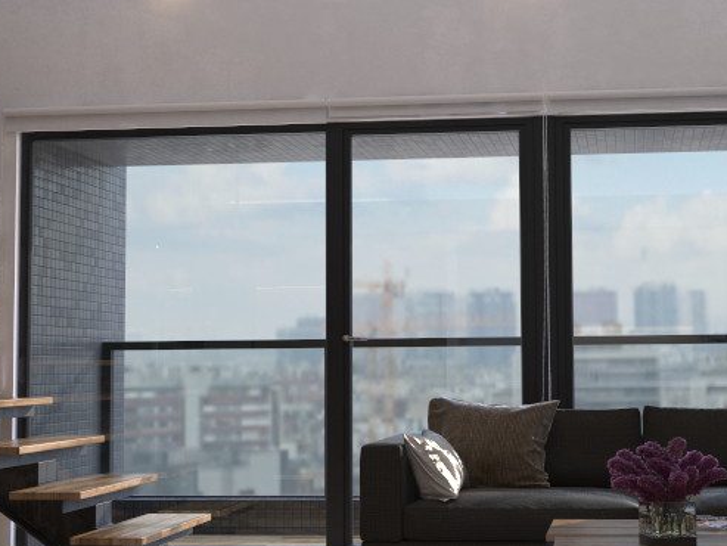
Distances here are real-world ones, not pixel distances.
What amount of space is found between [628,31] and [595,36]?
16cm

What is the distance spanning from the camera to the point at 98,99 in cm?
656

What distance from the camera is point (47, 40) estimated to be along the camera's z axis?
663 cm

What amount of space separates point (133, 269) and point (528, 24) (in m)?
2.26

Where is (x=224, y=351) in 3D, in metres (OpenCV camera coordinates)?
(-0.66, 0.38, 6.41)

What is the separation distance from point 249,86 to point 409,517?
2477 millimetres

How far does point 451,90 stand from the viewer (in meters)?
6.21

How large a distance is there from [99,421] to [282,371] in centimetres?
94

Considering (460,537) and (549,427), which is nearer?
(460,537)

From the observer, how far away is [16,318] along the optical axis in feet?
21.6

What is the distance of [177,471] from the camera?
6420 mm

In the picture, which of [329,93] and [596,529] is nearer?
[596,529]

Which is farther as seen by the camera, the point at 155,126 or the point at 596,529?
the point at 155,126

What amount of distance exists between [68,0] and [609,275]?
298 centimetres

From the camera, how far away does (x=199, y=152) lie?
21.4ft

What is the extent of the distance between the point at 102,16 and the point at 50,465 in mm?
2191

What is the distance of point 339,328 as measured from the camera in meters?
6.29

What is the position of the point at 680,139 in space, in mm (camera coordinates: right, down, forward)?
(1493, -631, 6060)

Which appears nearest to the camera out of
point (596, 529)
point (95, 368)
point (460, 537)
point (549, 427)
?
point (596, 529)

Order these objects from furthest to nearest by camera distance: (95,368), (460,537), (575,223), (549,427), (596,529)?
1. (95,368)
2. (575,223)
3. (549,427)
4. (460,537)
5. (596,529)

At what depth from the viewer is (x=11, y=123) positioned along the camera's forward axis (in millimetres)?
6629

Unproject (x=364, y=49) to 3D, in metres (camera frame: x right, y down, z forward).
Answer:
(0.01, -1.07, 6.31)

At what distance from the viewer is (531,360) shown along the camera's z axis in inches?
240
